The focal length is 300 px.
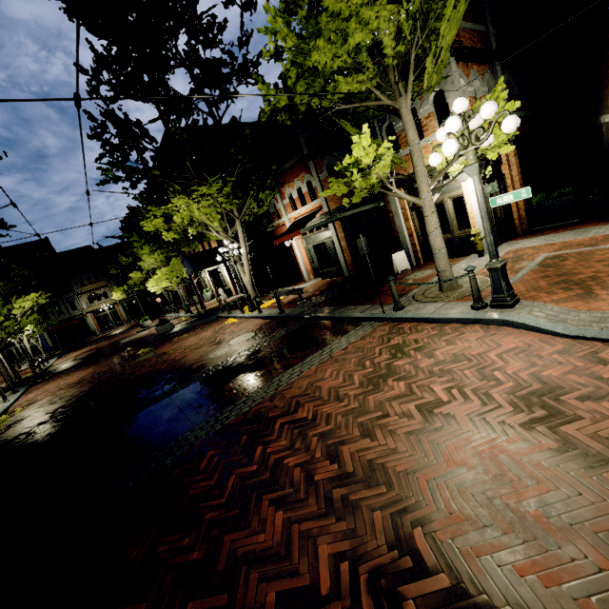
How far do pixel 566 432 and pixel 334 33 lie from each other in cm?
724

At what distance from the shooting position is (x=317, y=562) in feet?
8.18

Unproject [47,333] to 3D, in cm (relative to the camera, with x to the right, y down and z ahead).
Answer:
(-3460, 390, 4094)

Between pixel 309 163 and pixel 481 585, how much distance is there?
15559mm

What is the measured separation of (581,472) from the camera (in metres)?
2.47

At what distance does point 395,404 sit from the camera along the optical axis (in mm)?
4152

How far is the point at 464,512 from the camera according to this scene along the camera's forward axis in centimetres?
248

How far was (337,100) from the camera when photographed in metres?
6.95

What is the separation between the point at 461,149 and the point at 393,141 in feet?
23.0

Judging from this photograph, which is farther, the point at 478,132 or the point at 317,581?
the point at 478,132

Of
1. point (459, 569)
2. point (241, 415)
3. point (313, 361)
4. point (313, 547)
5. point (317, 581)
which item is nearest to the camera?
point (459, 569)

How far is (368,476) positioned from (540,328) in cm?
355

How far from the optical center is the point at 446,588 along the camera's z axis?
2049mm

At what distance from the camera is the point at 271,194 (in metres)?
14.4

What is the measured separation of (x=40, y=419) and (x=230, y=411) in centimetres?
844

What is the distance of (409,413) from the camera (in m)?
3.89

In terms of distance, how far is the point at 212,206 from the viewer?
1316 cm

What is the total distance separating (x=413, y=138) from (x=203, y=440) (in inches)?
304

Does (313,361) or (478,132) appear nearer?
(478,132)

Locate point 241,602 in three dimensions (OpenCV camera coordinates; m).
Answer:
(-0.50, 2.34, 2.39)

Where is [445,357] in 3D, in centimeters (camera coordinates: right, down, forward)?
(228, 85, 491)

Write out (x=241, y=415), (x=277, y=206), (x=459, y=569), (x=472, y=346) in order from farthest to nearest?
(x=277, y=206), (x=241, y=415), (x=472, y=346), (x=459, y=569)

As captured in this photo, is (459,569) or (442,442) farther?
(442,442)
